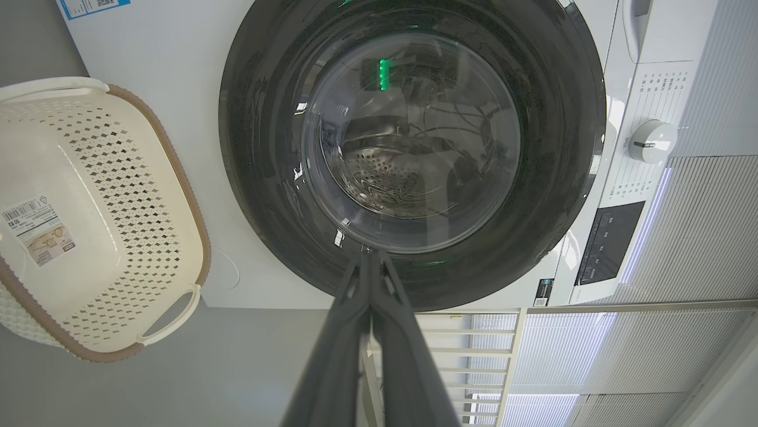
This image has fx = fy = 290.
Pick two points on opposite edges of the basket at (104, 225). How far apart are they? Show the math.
Actual size ≈ 28.9 cm
Opposite edges: (104, 84), (104, 361)
Size in pixels = 361 − 84 = 277 px
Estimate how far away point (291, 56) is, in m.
0.31
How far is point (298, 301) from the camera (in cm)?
52.6
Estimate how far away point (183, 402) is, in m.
0.52
